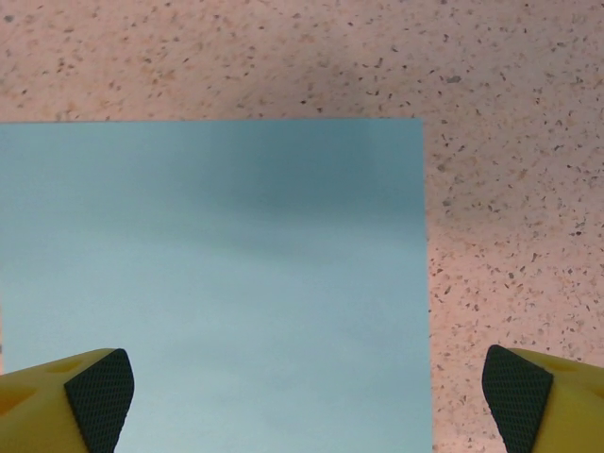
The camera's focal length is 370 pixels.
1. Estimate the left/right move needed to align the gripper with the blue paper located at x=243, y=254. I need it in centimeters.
Looks like 2.9 centimeters to the left.
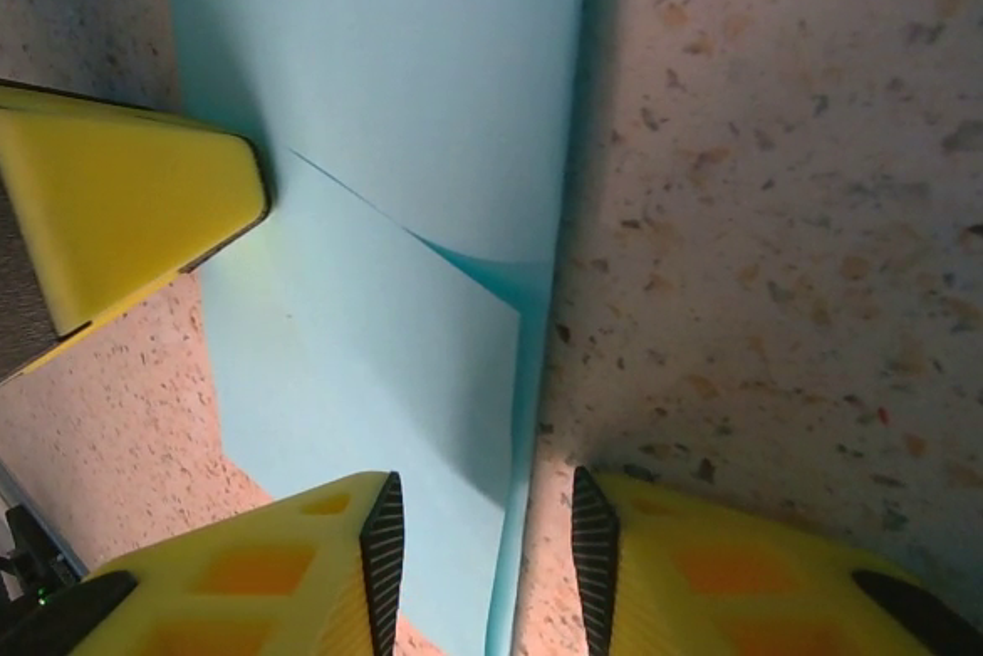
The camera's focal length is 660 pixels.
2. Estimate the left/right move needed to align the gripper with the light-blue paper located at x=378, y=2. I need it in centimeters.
Looks like 1.6 centimeters to the left.
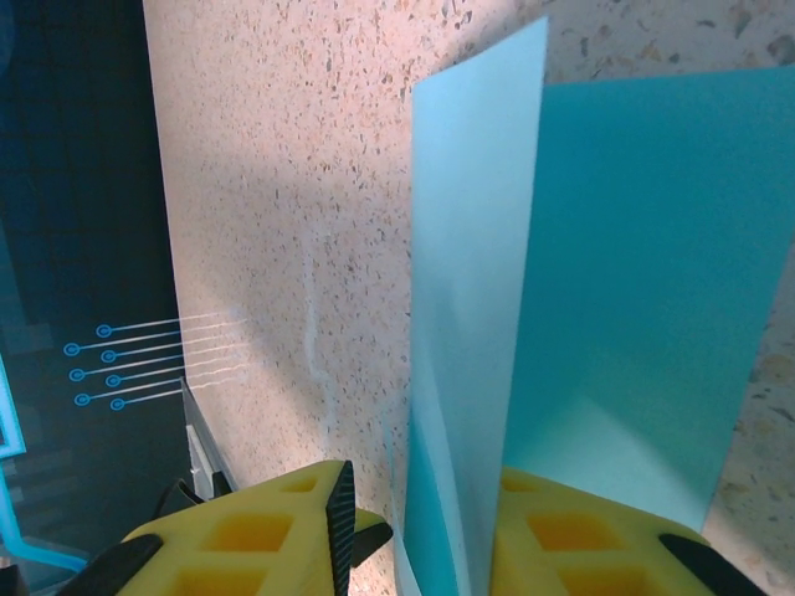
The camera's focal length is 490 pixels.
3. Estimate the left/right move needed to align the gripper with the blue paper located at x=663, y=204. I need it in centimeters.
Looks like 4.7 centimeters to the right.
